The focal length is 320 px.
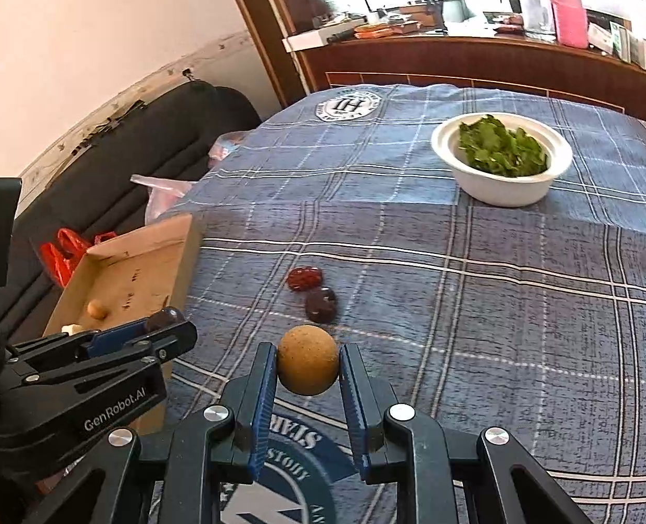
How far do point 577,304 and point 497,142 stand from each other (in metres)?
0.17

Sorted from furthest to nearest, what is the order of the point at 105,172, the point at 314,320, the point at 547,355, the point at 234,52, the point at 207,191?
the point at 234,52
the point at 105,172
the point at 207,191
the point at 314,320
the point at 547,355

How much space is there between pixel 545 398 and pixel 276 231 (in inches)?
11.85

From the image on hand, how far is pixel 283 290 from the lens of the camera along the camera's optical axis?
0.29m

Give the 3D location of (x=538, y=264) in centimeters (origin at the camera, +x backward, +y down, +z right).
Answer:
(-22.3, 0.1, 17.9)

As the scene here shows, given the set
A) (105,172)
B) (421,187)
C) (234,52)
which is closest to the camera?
(421,187)

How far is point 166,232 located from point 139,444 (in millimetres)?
367

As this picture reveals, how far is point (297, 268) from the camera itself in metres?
0.28

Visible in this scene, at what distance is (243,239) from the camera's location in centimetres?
36.2

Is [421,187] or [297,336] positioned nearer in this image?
[297,336]

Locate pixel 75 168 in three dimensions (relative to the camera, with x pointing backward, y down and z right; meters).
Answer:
(-0.919, -0.370, -0.941)

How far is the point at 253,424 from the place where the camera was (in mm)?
74

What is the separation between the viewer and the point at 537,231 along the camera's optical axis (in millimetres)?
240

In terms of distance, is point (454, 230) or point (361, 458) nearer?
point (361, 458)

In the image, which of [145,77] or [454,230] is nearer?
[454,230]

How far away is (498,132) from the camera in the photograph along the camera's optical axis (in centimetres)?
26.6

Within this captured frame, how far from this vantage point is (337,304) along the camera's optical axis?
0.26 metres

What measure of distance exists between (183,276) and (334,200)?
0.18m

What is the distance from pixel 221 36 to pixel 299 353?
5.514 ft

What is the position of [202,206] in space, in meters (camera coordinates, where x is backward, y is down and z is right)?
(-0.434, -0.081, -0.173)

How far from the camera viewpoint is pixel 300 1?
36.78 inches

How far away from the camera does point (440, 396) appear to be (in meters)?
0.18

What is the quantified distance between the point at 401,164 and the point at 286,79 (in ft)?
3.99
